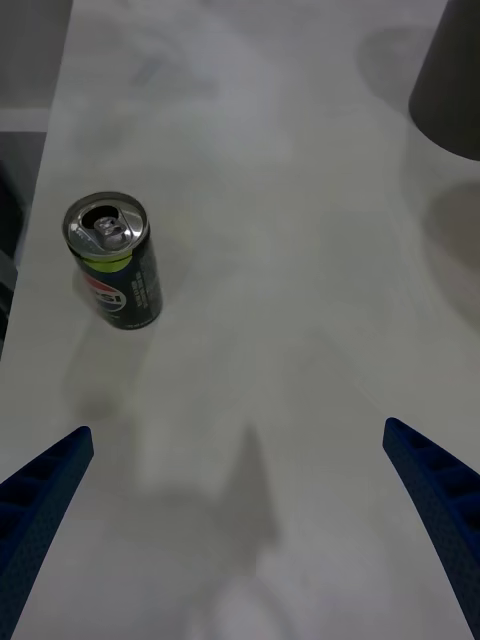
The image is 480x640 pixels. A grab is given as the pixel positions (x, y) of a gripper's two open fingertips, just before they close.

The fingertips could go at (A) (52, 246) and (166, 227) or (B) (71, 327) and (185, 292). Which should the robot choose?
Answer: A

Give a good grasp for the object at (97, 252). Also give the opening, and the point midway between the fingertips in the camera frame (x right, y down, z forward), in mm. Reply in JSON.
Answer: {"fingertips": [[58, 266], [167, 240]], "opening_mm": 73, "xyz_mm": [-81, -46, 261]}

